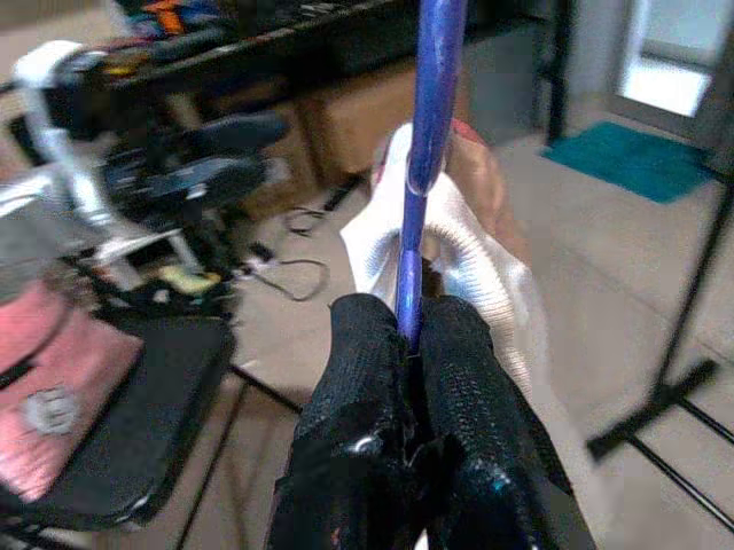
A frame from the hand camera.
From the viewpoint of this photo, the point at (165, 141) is 28.1 cm away.
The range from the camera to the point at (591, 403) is 94.7 cm.
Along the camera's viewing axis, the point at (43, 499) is 68.3 cm out.
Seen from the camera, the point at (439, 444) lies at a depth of 6.2 cm.
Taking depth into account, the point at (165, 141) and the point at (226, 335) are 65.5 cm apart.
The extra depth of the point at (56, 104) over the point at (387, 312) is 15.2 cm.
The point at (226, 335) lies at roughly 88.6 cm from the camera.
